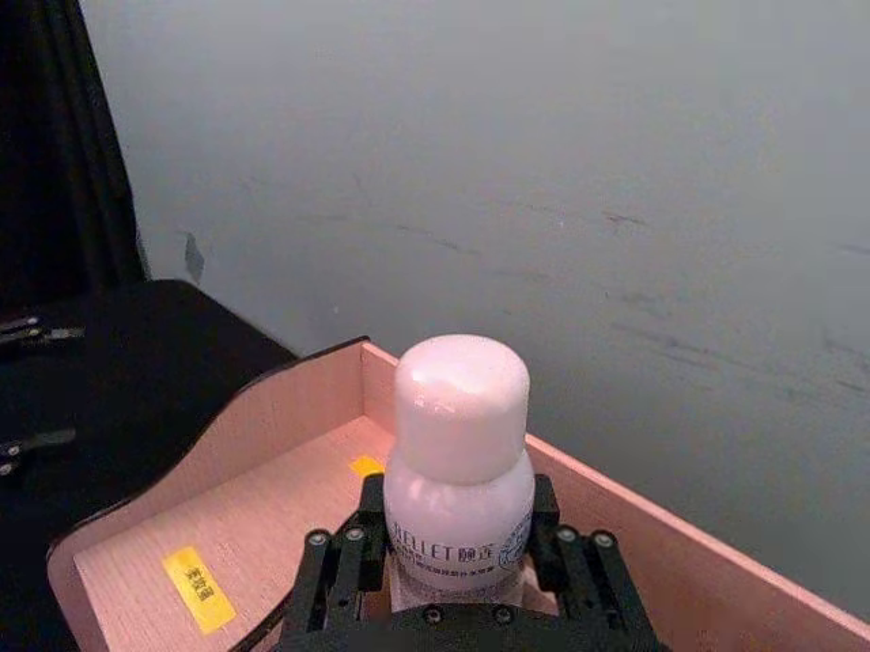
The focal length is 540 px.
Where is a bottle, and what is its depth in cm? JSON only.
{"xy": [460, 476], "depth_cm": 12.4}
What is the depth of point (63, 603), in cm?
25.5
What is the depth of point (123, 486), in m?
0.407
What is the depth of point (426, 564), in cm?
13.5
